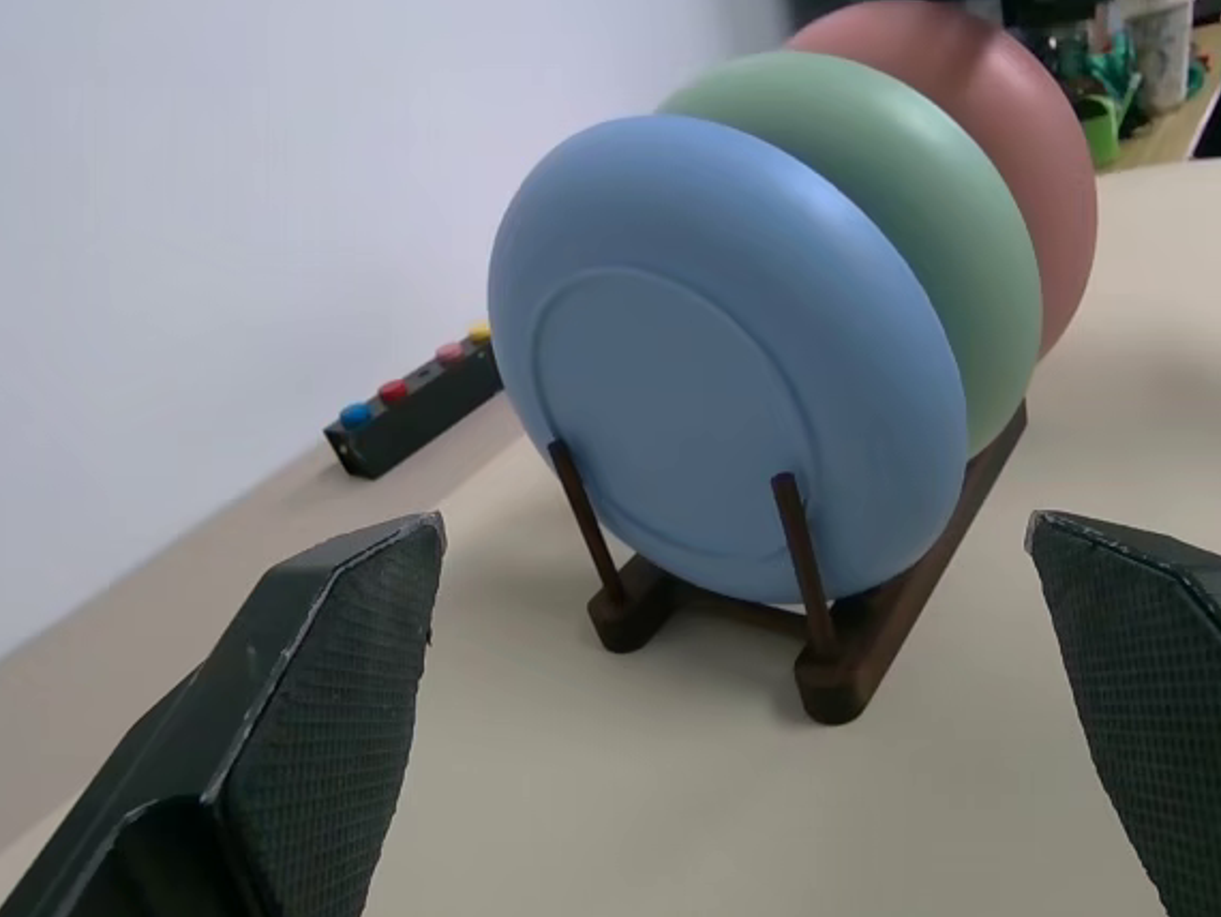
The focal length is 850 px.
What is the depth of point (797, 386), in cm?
24.3
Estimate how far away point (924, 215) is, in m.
0.270
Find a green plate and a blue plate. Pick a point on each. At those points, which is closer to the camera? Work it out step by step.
Green plate: at (836, 112), depth ≈ 27.1 cm
Blue plate: at (707, 320), depth ≈ 24.6 cm
Compare the depths: 24.6 < 27.1
Closer to the camera: blue plate
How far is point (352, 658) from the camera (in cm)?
7.5
